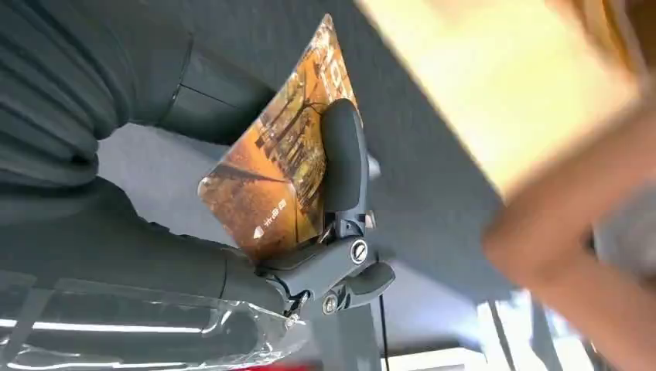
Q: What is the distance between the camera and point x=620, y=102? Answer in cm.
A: About 34.3 cm from the camera.
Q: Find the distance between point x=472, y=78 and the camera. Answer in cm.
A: I'd say 30.6 cm.
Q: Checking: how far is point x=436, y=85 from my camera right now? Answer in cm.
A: It's about 30.9 cm away.
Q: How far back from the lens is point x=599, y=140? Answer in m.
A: 0.367 m or so.
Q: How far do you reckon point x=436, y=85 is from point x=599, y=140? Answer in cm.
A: 21.2 cm
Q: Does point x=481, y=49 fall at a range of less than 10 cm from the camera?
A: Nope
